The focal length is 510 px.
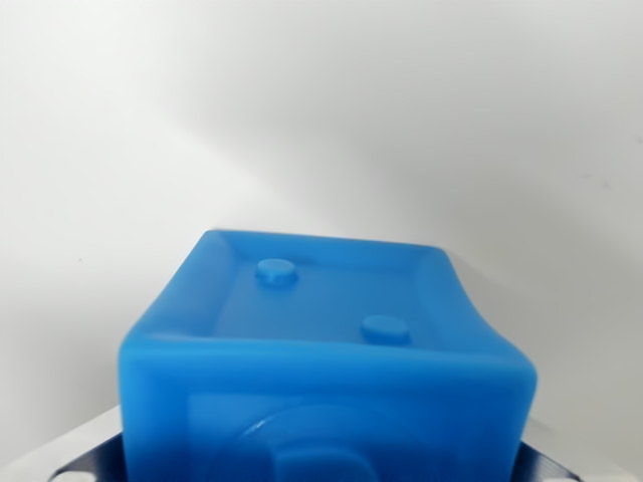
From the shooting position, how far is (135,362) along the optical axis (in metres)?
0.068

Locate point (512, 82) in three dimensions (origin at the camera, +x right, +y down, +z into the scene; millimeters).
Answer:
(37, -32, 104)

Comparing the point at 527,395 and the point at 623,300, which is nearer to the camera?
the point at 527,395

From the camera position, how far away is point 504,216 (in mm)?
112

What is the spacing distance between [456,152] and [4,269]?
0.103 meters

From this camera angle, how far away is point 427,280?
0.099 metres

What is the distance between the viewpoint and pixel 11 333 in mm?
120

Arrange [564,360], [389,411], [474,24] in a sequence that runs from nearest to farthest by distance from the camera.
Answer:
[389,411], [474,24], [564,360]

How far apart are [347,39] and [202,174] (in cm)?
4.1

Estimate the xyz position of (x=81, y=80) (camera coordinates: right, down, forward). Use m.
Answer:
(-0.050, -0.033, 0.103)

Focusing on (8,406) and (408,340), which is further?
(8,406)

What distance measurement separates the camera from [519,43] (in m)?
0.102

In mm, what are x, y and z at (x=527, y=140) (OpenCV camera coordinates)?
(42, -22, 107)

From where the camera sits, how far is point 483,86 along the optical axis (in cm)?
10.4

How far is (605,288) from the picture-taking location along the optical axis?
0.117m

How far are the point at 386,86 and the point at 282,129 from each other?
2.3 cm

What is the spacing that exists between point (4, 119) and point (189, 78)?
0.040 m

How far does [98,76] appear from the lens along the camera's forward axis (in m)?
0.103

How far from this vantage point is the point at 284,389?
0.226 feet

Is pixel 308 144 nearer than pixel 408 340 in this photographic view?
No

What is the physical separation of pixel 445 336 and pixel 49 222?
88 millimetres

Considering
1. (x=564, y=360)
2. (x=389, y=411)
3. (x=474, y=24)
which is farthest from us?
(x=564, y=360)

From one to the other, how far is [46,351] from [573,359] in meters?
0.125
